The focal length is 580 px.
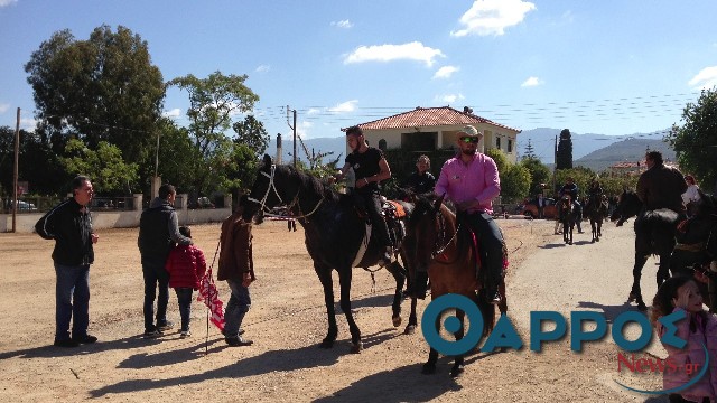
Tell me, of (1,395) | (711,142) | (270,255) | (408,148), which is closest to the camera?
(1,395)

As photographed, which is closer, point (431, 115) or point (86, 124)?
point (86, 124)

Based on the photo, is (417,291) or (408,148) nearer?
(417,291)

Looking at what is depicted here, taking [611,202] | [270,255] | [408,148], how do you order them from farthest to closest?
[408,148]
[611,202]
[270,255]

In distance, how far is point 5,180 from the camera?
160 feet

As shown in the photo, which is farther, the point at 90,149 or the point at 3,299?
the point at 90,149

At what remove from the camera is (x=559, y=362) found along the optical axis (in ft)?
20.2

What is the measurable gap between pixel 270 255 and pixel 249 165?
103 ft

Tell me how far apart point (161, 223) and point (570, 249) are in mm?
14674

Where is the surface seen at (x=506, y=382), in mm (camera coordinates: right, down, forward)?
(1451, 1769, 5629)

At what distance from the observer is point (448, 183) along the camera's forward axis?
635 centimetres

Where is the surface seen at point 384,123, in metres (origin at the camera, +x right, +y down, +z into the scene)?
(2.82, -8.35, 61.78)

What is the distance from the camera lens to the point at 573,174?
63.8 meters

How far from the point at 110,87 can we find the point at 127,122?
3.05 metres

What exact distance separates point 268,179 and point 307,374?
7.55 feet

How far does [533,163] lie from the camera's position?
224ft

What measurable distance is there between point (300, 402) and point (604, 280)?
861 centimetres

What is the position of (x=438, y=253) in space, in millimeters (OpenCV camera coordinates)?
(782, 509, 5621)

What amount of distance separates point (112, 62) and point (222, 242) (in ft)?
144

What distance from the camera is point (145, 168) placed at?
47.2 m

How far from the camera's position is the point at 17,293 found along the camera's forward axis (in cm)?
1166

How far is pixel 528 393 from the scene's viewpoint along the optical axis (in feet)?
17.4

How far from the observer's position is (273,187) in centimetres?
691
